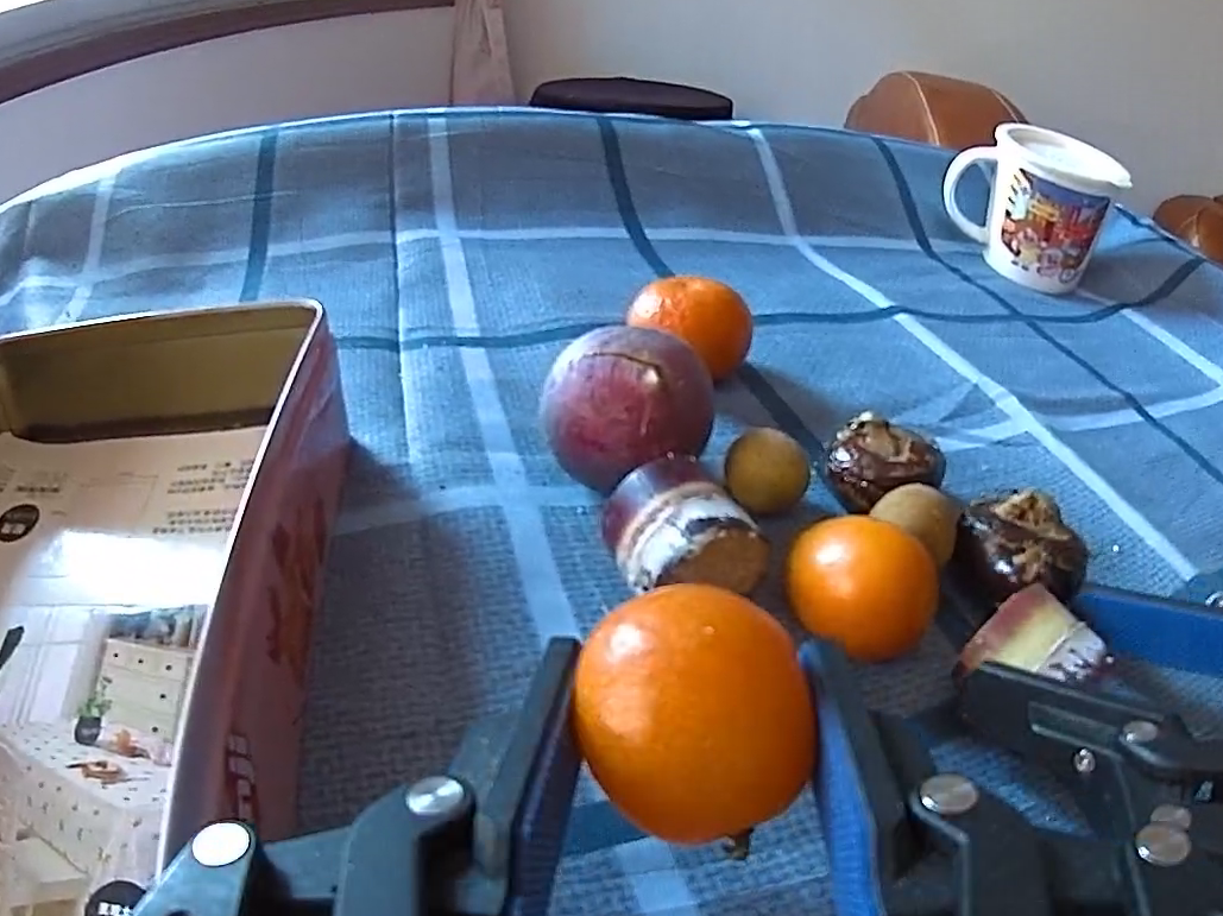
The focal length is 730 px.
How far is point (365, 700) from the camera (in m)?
0.149
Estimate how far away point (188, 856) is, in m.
0.060
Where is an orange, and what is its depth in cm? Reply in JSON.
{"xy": [697, 731], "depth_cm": 9.1}
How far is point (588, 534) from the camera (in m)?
0.205
